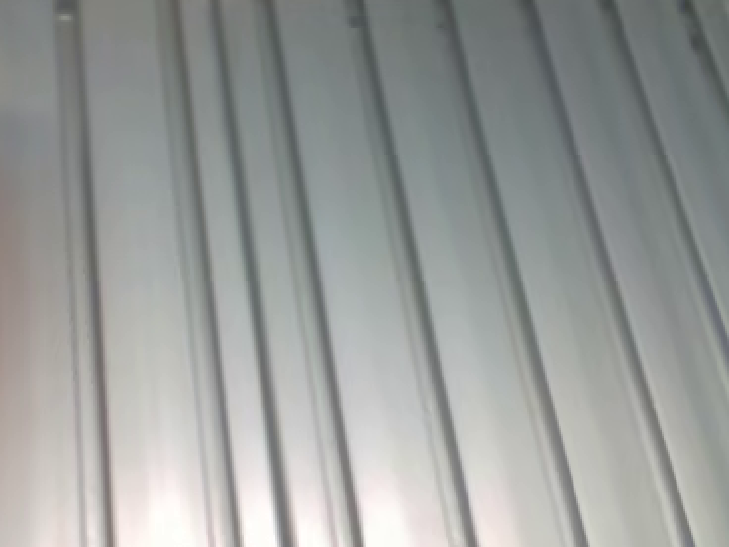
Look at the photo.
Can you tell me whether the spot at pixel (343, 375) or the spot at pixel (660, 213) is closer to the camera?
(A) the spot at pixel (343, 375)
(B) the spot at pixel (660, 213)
A
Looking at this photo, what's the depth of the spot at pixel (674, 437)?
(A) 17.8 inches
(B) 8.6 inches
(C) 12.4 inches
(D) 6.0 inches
A
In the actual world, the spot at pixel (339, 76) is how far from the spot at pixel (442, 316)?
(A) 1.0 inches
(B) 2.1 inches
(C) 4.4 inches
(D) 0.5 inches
C
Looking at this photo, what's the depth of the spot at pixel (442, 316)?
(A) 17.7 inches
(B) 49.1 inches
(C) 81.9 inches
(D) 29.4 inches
A
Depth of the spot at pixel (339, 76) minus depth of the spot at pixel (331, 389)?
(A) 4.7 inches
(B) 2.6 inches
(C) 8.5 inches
B
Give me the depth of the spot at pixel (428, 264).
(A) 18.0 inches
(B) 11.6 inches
A
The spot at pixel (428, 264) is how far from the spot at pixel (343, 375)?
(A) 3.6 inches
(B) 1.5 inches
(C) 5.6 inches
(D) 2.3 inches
D
